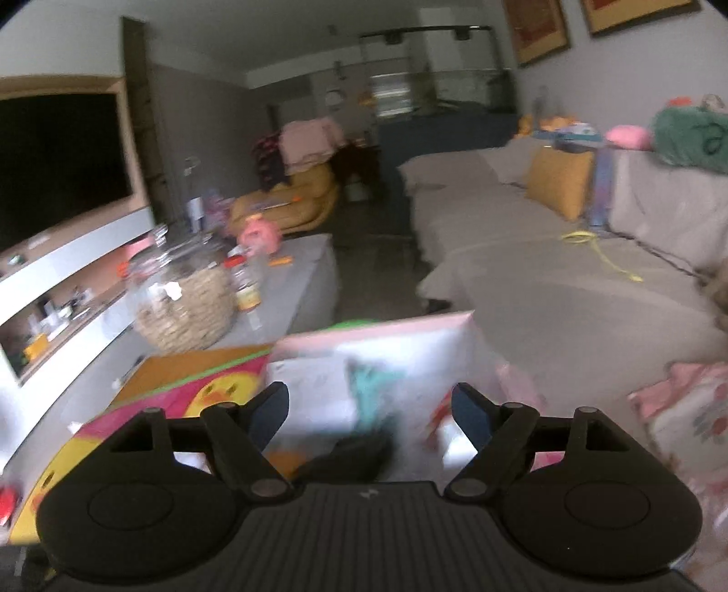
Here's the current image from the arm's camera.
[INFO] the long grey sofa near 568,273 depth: 0.65 m
